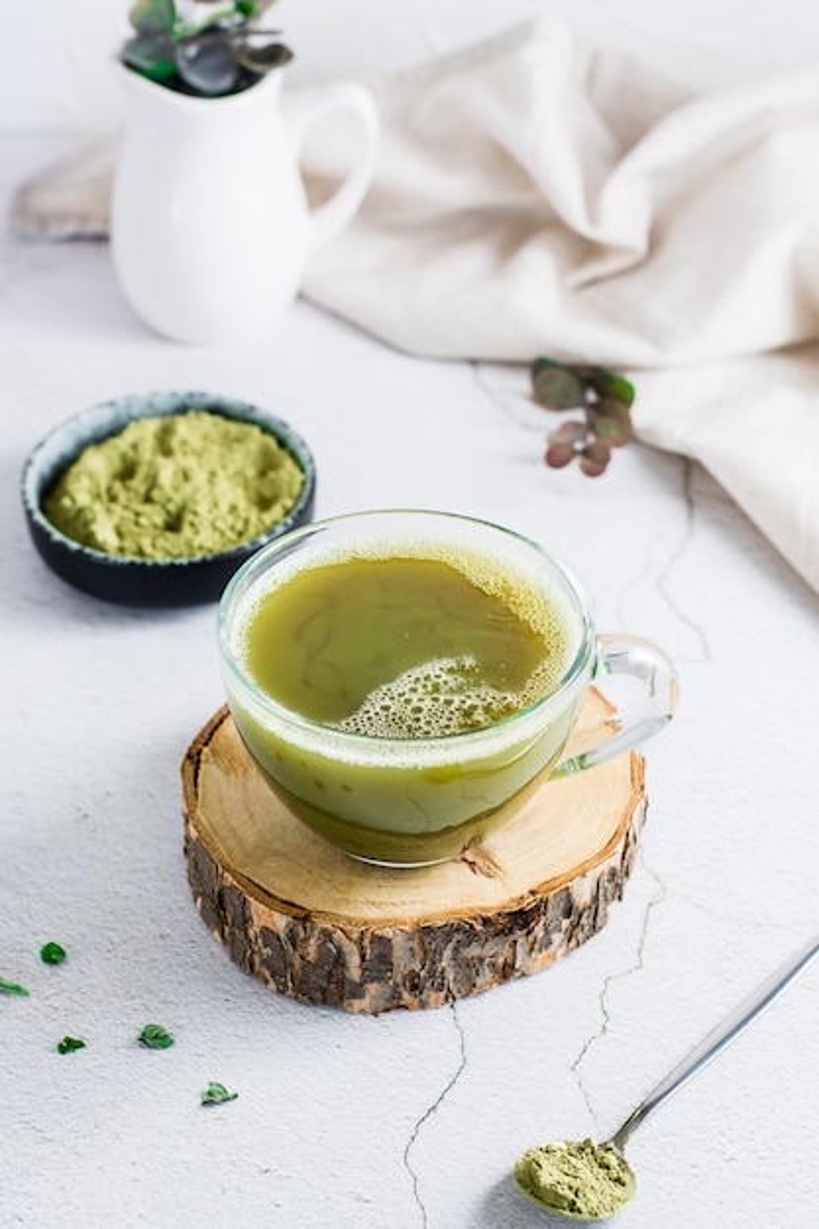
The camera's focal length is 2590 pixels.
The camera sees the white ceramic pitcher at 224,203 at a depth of 932 millimeters.
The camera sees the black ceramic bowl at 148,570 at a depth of 817 millimeters.
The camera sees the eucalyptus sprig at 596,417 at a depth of 920 millimeters.
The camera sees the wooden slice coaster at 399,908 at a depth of 708 millimeters.
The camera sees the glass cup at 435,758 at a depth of 678 millimeters.
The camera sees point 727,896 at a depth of 753 millimeters.
